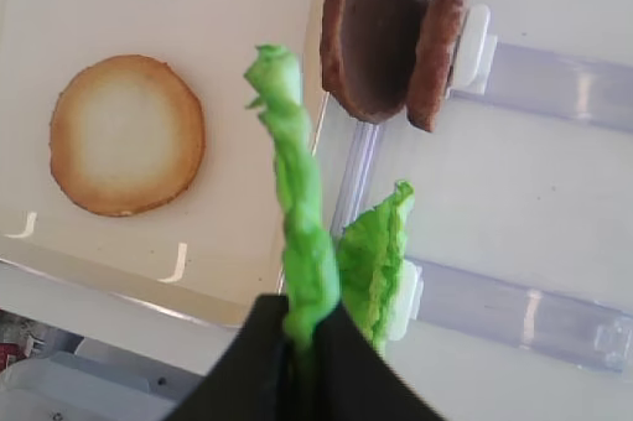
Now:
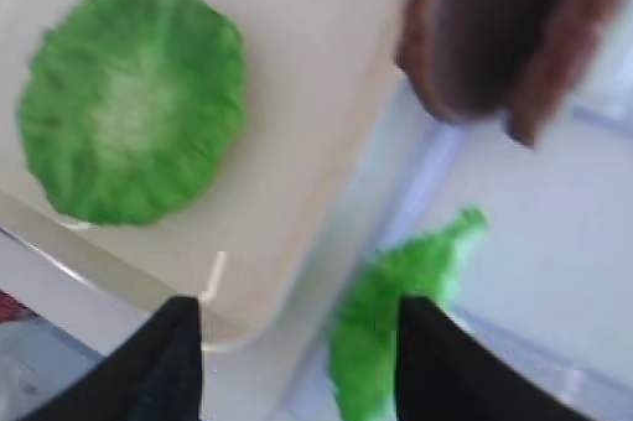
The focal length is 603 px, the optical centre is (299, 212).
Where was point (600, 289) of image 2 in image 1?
[499, 221]
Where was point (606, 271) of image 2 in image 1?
[501, 207]
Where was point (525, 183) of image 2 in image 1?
[434, 155]
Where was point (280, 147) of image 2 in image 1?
[247, 162]
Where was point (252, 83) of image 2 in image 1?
[215, 116]
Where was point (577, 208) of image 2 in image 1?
[473, 166]
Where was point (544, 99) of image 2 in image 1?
[427, 101]
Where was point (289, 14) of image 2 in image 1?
[233, 57]
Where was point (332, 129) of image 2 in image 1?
hidden
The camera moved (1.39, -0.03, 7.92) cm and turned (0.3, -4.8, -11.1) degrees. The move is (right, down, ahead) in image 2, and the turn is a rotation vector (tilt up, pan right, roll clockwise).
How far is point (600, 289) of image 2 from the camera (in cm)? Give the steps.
Match in image 1: (499, 221)
Lens distortion: small
Corrected for the turn = (499, 221) rotated by (-0.3, 4.8, 11.1) degrees = (551, 269)
Disparity in x = 551 - 600 = -49 px
Pixels from centre = 551 - 299 = 252 px
Depth = (focal length * move right - pixels from centre * move ahead) / disparity = (603 * 1.39 - 252 * 7.92) / (-49) = (838.17 - 1995.84) / (-49) = -1157.67 / (-49) = 23.6 cm
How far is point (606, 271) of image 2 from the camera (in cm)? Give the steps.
Match in image 1: (501, 207)
Lens distortion: small
Corrected for the turn = (501, 207) rotated by (-0.3, 4.8, 11.1) degrees = (555, 255)
Disparity in x = 555 - 606 = -51 px
Pixels from centre = 555 - 299 = 256 px
Depth = (focal length * move right - pixels from centre * move ahead) / disparity = (603 * 1.39 - 256 * 7.92) / (-51) = (838.17 - 2027.52) / (-51) = -1189.35 / (-51) = 23.3 cm
